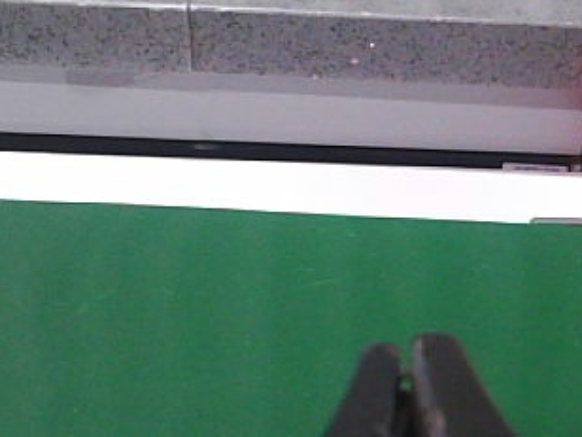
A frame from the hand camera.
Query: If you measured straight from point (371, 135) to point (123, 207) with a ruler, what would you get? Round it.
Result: I get 21 cm.
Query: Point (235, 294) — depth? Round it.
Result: 32 cm from the camera.
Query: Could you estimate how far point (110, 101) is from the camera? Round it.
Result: About 55 cm from the camera.
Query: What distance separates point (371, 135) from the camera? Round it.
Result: Estimated at 54 cm.
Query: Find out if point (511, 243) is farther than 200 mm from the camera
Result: yes
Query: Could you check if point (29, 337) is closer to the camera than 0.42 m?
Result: yes
